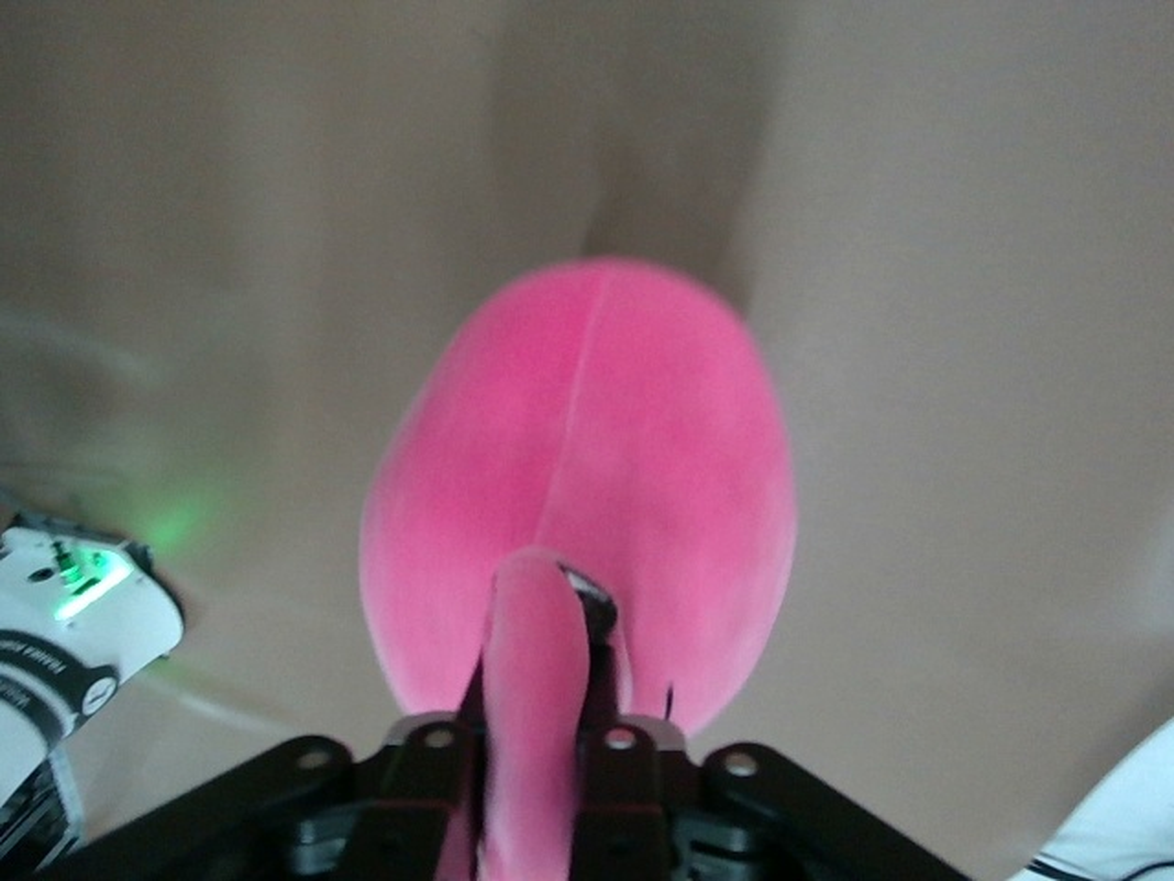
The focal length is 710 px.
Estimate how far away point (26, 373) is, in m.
0.665
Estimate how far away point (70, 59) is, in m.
0.499
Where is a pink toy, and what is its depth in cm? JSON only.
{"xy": [593, 430], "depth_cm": 16.6}
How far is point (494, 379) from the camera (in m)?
0.170
